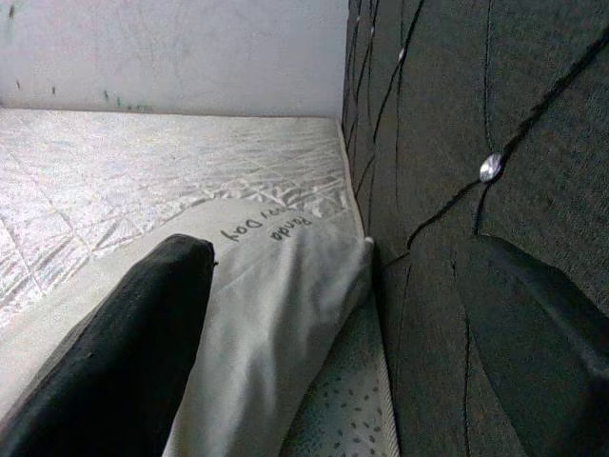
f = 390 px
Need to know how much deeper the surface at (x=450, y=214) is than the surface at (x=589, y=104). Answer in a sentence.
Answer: Subtracting the depth of the surface at (x=589, y=104) from that of the surface at (x=450, y=214) gives 14.1 cm.
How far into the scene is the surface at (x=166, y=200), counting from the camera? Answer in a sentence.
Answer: Seen from the camera, the surface at (x=166, y=200) lies at a depth of 86.4 cm.
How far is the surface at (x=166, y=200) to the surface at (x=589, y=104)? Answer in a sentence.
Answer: A string stretched from the surface at (x=166, y=200) to the surface at (x=589, y=104) would measure 82.2 cm.
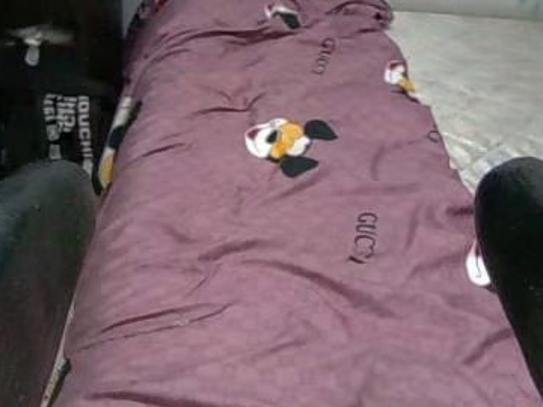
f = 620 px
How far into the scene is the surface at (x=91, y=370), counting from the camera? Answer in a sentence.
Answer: Seen from the camera, the surface at (x=91, y=370) lies at a depth of 53.3 cm.
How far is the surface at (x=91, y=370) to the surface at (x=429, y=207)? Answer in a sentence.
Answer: A string stretched from the surface at (x=91, y=370) to the surface at (x=429, y=207) would measure 41.9 cm.
